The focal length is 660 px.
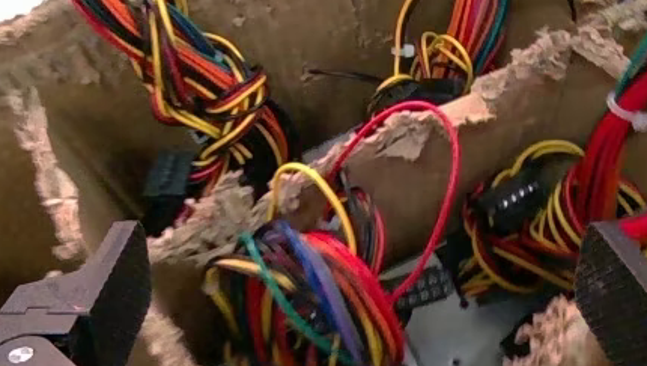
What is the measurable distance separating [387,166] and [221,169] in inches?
2.51

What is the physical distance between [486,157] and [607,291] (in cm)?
11.2

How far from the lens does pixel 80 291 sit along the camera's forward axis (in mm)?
117

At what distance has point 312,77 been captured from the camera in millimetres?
307

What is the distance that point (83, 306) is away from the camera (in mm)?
113

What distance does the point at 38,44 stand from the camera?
23.9 centimetres

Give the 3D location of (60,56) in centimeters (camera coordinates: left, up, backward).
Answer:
(9.7, 4.7, -24.3)

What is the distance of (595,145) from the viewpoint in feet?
0.70

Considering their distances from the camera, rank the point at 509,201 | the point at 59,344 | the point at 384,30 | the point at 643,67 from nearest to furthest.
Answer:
the point at 59,344, the point at 643,67, the point at 509,201, the point at 384,30

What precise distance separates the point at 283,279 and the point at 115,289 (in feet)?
0.26

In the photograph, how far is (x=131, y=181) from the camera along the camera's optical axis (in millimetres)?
285

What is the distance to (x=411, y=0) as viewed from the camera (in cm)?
25.3

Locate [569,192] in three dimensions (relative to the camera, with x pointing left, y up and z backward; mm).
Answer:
(-83, -3, -222)

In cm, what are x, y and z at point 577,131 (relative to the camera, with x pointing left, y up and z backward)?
(-9.3, 1.9, -24.1)

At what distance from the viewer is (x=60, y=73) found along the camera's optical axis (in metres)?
0.25

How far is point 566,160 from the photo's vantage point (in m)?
0.25

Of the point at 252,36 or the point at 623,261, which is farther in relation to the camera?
the point at 252,36

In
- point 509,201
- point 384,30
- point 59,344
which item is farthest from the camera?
point 384,30

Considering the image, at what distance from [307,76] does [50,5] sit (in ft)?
0.38

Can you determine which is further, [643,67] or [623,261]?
[643,67]

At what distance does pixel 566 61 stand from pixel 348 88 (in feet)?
0.39

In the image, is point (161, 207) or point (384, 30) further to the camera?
point (384, 30)

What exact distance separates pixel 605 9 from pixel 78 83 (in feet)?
0.64
